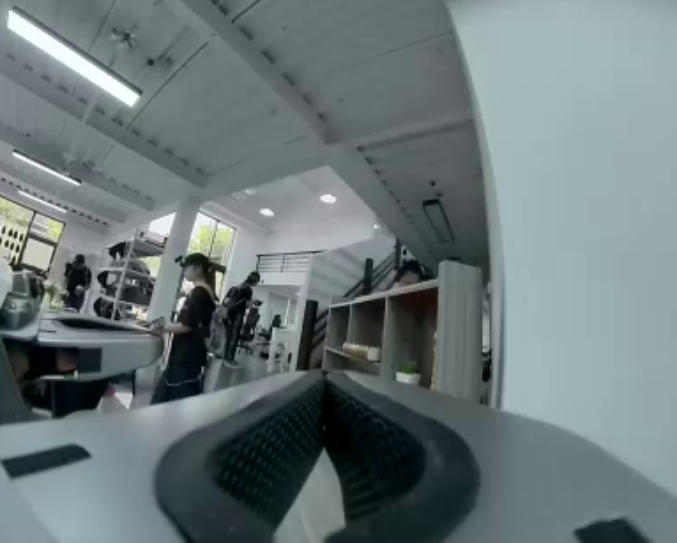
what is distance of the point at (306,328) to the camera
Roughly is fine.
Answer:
4.1 metres
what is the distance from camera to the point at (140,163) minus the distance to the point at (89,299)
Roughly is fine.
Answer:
-0.6 metres
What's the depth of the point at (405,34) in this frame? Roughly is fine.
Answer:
1.2 metres
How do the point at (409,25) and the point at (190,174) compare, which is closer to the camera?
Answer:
the point at (409,25)
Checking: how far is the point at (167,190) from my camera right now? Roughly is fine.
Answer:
3.6 metres
